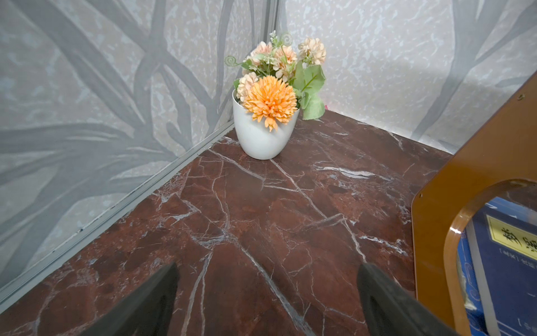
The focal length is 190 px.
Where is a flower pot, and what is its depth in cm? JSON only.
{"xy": [263, 144], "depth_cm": 26.8}
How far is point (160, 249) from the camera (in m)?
0.190
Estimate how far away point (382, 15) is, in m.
0.356
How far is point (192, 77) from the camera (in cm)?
31.6
